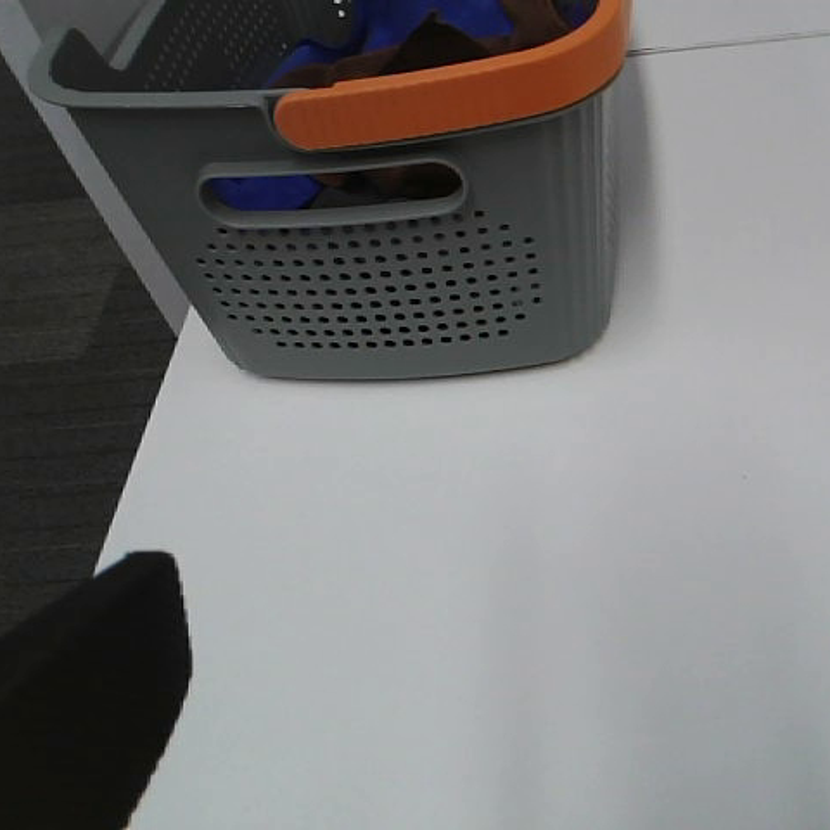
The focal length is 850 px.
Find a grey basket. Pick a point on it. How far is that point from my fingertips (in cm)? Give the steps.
Where the fingertips would meet: pixel (513, 601), depth ≈ 12.1 cm
Grey basket: pixel (488, 277), depth ≈ 42.2 cm
Ahead = object depth − fingertip depth = 42.2 − 12.1 = 30.1 cm
Right of the fingertips ≈ -1.2 cm
Down from the fingertips ≈ -8.1 cm
Distance = √(ahead² + right² + down²) = √(30.1² + (-1.2)² + (-8.1)²) = 31.2 cm
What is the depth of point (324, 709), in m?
0.370
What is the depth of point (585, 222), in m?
0.407
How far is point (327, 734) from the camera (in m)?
0.363
